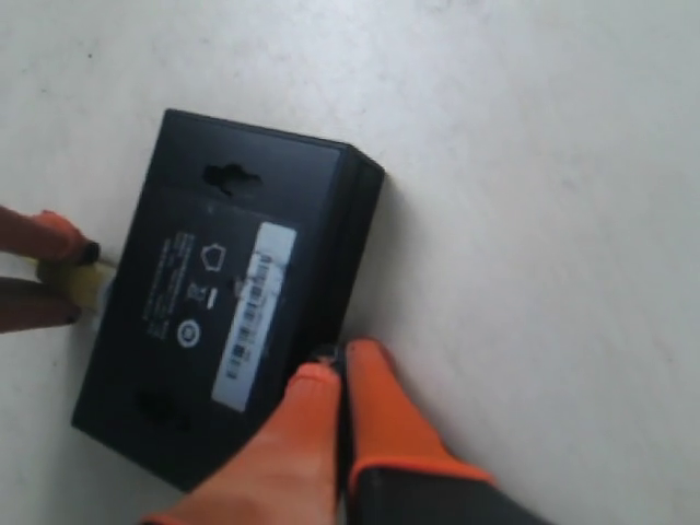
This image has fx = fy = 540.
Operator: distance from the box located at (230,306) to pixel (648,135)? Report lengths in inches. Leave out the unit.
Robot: 3.5
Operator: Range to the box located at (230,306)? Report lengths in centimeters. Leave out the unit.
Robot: 11.2
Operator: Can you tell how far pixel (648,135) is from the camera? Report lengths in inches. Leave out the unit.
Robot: 4.2
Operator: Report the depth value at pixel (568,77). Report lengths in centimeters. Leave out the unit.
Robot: 11.3
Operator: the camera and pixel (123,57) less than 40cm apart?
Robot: Yes.
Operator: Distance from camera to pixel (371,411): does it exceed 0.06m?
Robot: Yes.
